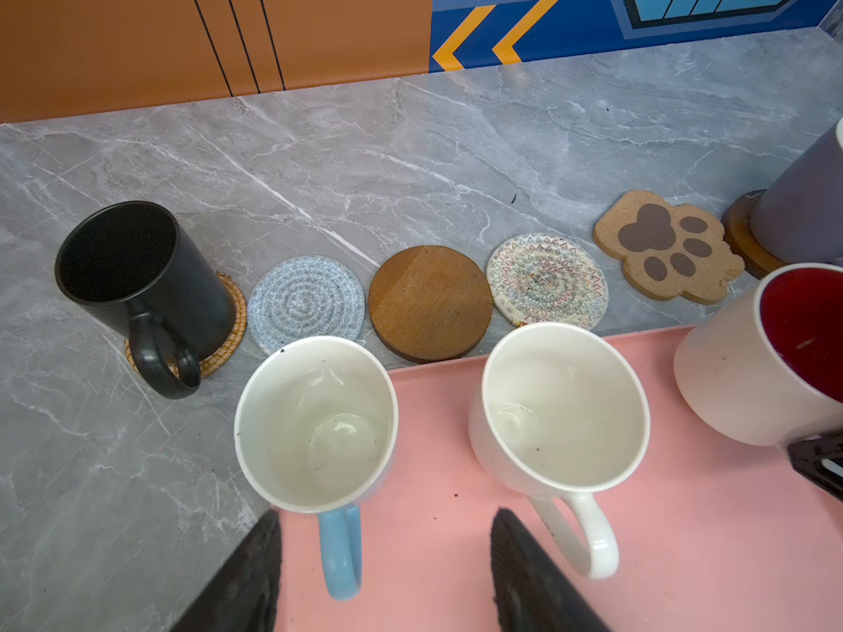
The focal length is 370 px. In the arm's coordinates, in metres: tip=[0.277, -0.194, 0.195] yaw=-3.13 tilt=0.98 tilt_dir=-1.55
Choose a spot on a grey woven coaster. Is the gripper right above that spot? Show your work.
Grey woven coaster: at (307, 299)
Where the gripper would land: (385, 540)
Offset right in the picture ≈ -0.070 m
Offset up in the picture ≈ 0.180 m
Picture right, in the arm's axes = (cos(yaw), sin(yaw)) = (cos(-3.13), sin(-3.13)) = (-1.000, -0.012)
Picture up, in the arm's axes = (-sin(yaw), cos(yaw)) = (0.012, -1.000)
Move = offset right × picture right + offset up × picture up = -0.070 × (-1.000, -0.012) + 0.180 × (0.012, -1.000) = (0.072, -0.179) m
New position = tip + move = (0.277, -0.194) + (0.072, -0.179) = (0.349, -0.373) m
Distance to move = √(0.072² + (-0.179)²) = 0.193 m
Lined up (within 0.02 m)? 0.193 ≥ 0.02, so no
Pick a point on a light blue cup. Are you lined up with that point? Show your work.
Light blue cup: at (340, 436)
Where the gripper would land: (385, 540)
Offset right in the picture ≈ -0.033 m
Offset up in the picture ≈ 0.065 m
Picture right, in the arm's axes = (cos(yaw), sin(yaw)) = (cos(-3.13), sin(-3.13)) = (-1.000, -0.012)
Picture up, in the arm's axes = (-sin(yaw), cos(yaw)) = (0.012, -1.000)
Move = offset right × picture right + offset up × picture up = -0.033 × (-1.000, -0.012) + 0.065 × (0.012, -1.000) = (0.034, -0.065) m
New position = tip + move = (0.277, -0.194) + (0.034, -0.065) = (0.311, -0.259) m
Distance to move = √(0.034² + (-0.065)²) = 0.073 m
Lined up (within 0.02 m)? 0.073 ≥ 0.02, so no
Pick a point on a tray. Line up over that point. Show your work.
Tray: at (752, 568)
Where the gripper would land: (385, 540)
Offset right in the picture ≈ 0.236 m
Offset up in the picture ≈ -0.016 m
Picture right, in the arm's axes = (cos(yaw), sin(yaw)) = (cos(-3.13), sin(-3.13)) = (-1.000, -0.012)
Picture up, in the arm's axes = (-sin(yaw), cos(yaw)) = (0.012, -1.000)
Move = offset right × picture right + offset up × picture up = 0.236 × (-1.000, -0.012) + (-0.016) × (0.012, -1.000) = (-0.236, 0.013) m
New position = tip + move = (0.277, -0.194) + (-0.236, 0.013) = (0.041, -0.181) m
Distance to move = √((-0.236)² + 0.013²) = 0.236 m
Lined up already (within 0.02 m)? 0.236 ≥ 0.02, so no
